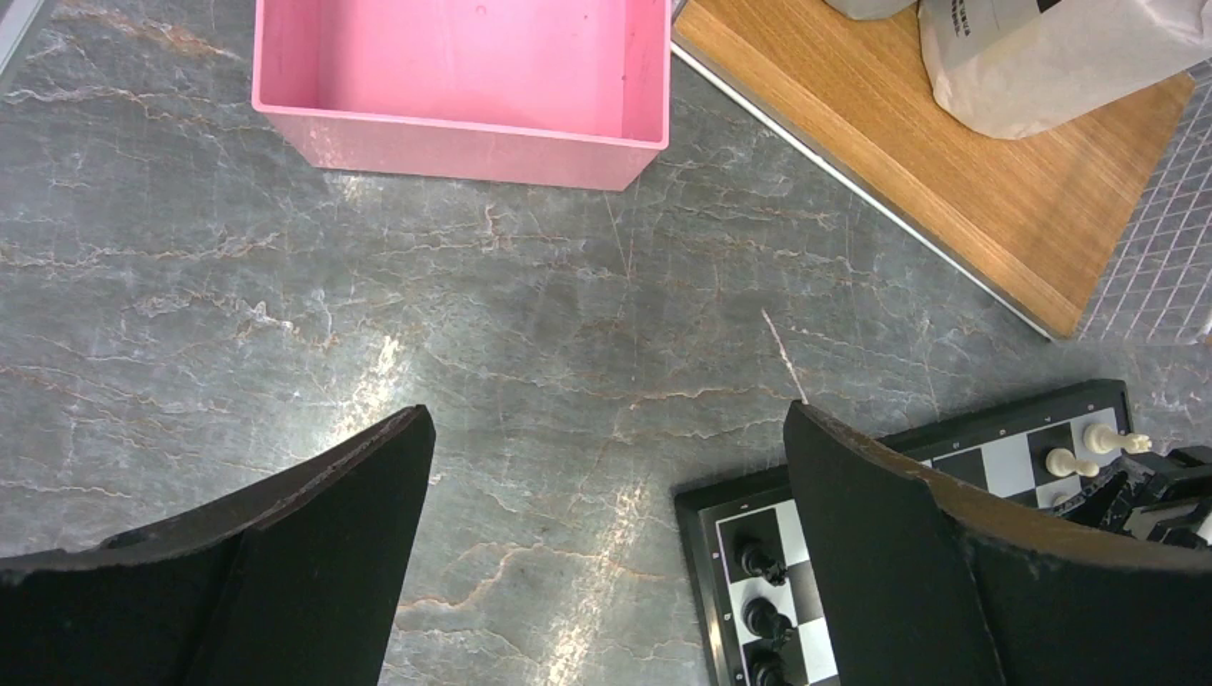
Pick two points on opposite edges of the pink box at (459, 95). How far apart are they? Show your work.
Physical size ≈ 15.1 cm
Opposite edges: (252, 95), (669, 95)
Size in pixels = 669 - 252 = 417 px
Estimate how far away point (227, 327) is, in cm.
27.3
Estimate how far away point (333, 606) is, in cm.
9.5
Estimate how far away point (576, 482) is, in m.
0.31
